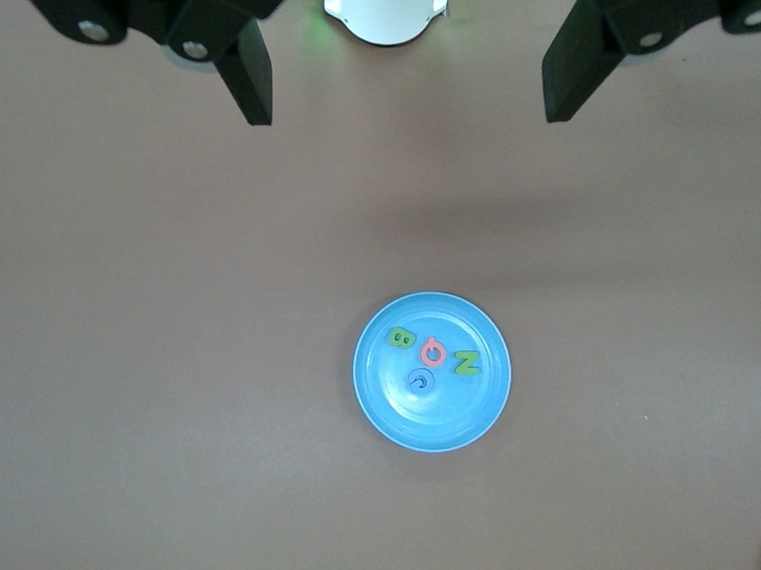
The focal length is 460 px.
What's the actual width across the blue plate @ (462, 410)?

roughly 198 mm

